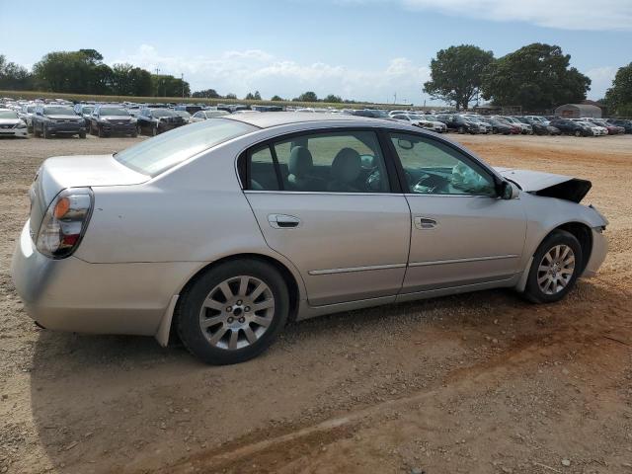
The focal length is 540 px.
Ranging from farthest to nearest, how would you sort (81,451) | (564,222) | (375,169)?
1. (564,222)
2. (375,169)
3. (81,451)

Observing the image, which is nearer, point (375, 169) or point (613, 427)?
point (613, 427)

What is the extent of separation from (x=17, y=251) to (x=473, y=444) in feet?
9.55

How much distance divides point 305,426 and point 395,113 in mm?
43296

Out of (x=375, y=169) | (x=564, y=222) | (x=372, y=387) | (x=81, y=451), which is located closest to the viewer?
(x=81, y=451)

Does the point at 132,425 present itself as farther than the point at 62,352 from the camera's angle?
No

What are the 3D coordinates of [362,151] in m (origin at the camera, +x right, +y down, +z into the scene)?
(0.34, -0.62, 3.97)

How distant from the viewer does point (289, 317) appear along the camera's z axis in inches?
149

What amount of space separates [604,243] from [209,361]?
381 cm

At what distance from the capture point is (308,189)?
3.65 meters

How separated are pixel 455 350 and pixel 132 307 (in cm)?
224

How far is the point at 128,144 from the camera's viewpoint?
22.4m

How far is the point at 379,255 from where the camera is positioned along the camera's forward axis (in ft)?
12.5

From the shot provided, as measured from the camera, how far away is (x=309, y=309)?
12.3 feet

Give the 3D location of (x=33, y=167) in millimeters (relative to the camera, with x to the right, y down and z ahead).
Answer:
(-6721, -1654, 12930)

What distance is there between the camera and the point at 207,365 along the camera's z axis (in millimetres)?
3471

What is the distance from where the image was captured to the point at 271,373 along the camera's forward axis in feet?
11.4

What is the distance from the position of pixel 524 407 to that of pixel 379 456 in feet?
3.45

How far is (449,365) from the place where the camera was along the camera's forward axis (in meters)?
3.69

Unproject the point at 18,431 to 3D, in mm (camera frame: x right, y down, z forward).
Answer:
(-1514, 987, 2768)

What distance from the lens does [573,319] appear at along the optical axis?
4.56 meters

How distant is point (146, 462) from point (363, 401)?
4.11ft

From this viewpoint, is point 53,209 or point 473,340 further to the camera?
point 473,340
